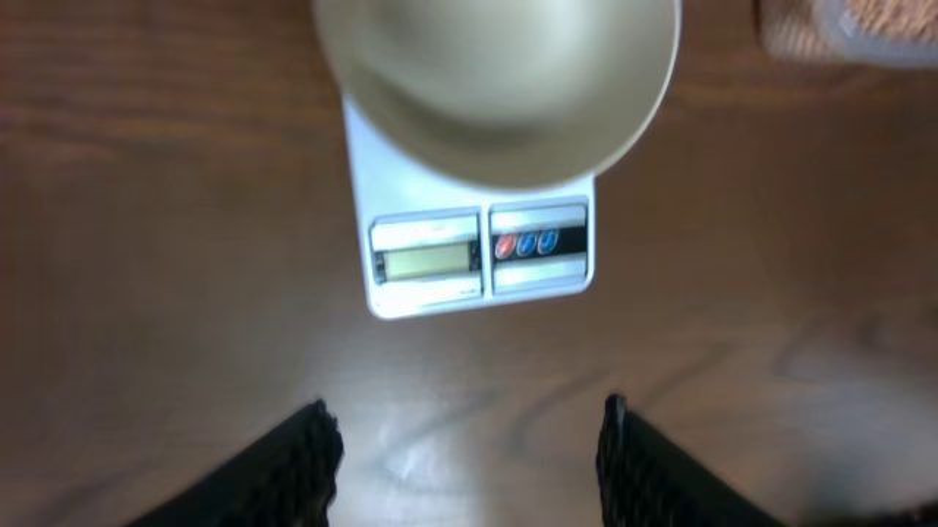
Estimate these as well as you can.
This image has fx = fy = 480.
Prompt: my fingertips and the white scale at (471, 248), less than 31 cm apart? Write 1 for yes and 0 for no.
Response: 1

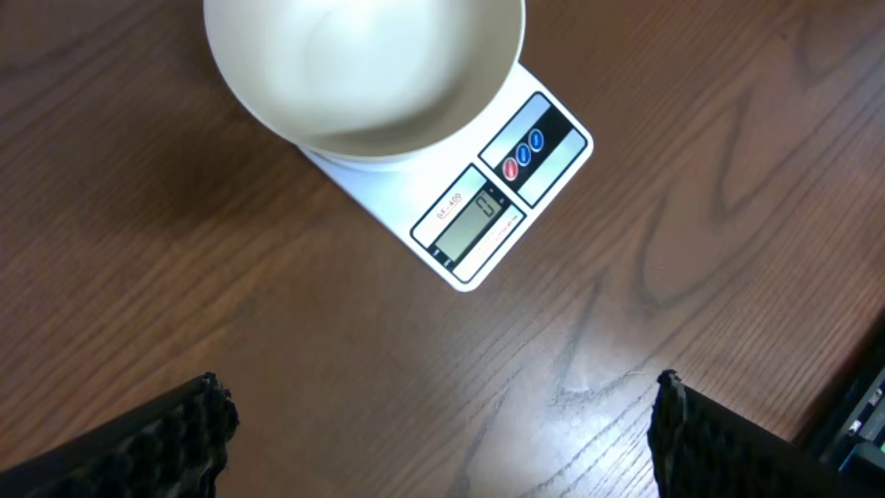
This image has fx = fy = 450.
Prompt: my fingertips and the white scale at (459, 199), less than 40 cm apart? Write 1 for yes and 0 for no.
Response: 1

